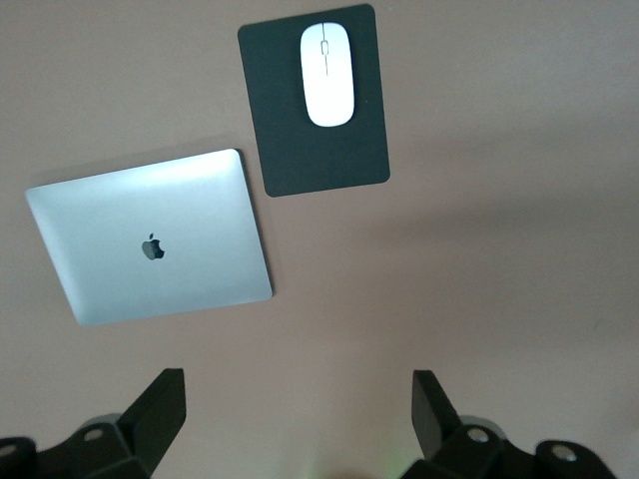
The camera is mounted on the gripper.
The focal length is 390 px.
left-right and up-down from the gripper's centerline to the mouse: right: 12 millimeters, up: 264 millimeters
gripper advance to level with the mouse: 300 millimeters
